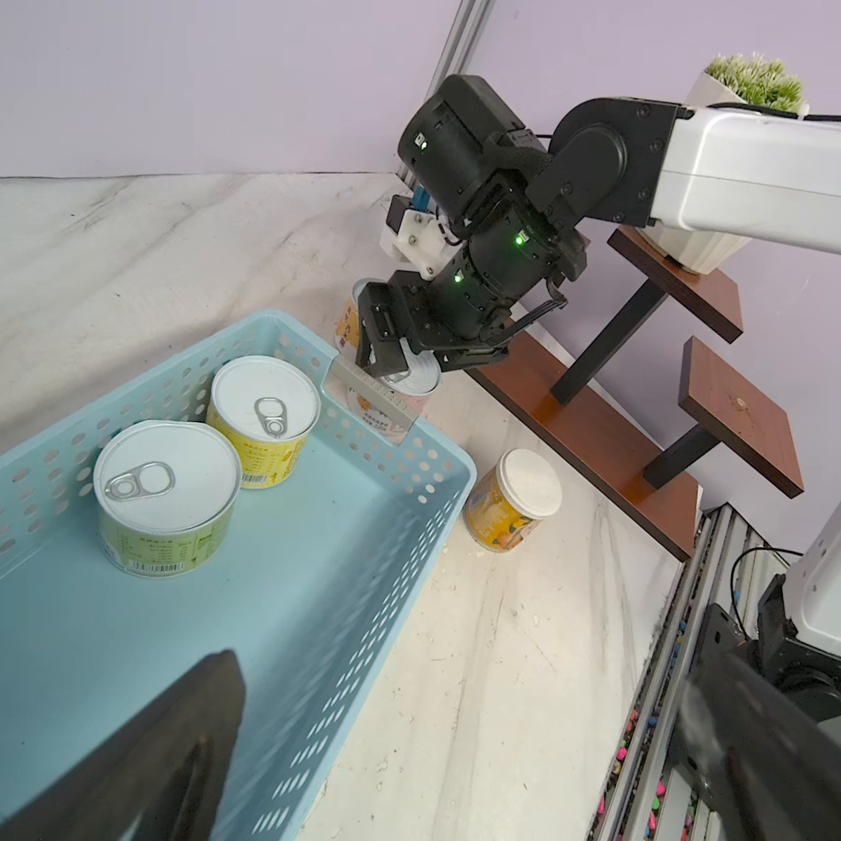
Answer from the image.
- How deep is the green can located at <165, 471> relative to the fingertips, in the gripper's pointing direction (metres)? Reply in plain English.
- The gripper's remaining advance to be level with the green can located at <165, 471> is 0.176 m.
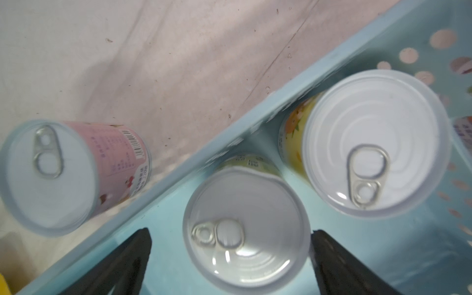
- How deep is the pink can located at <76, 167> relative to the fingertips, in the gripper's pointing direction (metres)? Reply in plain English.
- The gripper's remaining advance to be level with the pink can located at <76, 167> is 0.029 m.
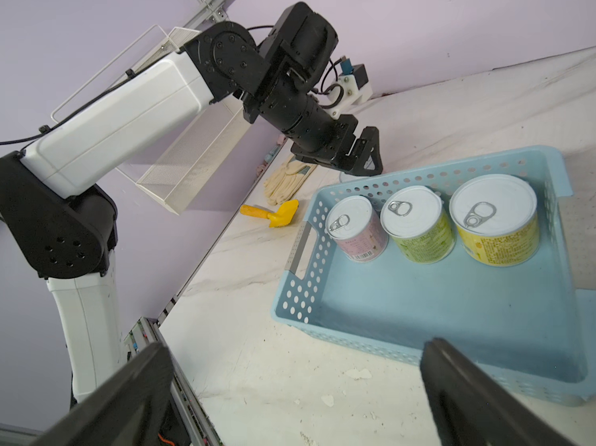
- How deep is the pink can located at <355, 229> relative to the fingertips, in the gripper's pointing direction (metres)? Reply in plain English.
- The gripper's remaining advance to be level with the pink can located at <355, 229> is 0.257 m.
